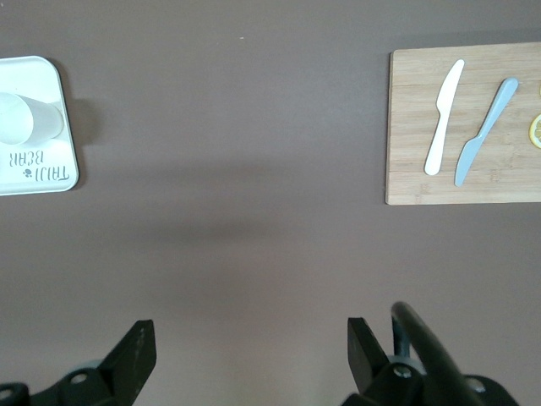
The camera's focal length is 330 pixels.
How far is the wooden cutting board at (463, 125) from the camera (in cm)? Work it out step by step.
Physical size ≈ 23.8 cm
Endpoints: (463, 46), (463, 202)
Apparent size = 202 - 46 = 156 px
Depth = focal length × physical size / apparent size = 330 × 23.8 / 156 = 50.3 cm
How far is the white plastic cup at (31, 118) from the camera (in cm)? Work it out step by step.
Physical size ≈ 6.4 cm
Endpoints: (31, 99), (31, 142)
Apparent size = 142 - 99 = 43 px
Depth = focal length × physical size / apparent size = 330 × 6.4 / 43 = 49.1 cm
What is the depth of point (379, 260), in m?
0.571
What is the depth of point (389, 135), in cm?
51.5
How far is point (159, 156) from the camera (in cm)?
55.4
